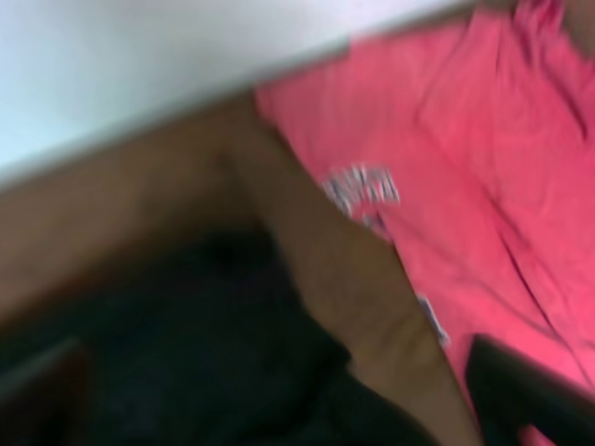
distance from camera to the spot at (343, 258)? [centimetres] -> roughly 41.4 centimetres
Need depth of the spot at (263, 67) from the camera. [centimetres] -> roughly 44.0 centimetres
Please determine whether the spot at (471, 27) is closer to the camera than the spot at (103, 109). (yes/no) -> no
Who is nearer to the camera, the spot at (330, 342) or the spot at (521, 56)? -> the spot at (330, 342)
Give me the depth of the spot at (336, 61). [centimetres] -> roughly 47.4 centimetres
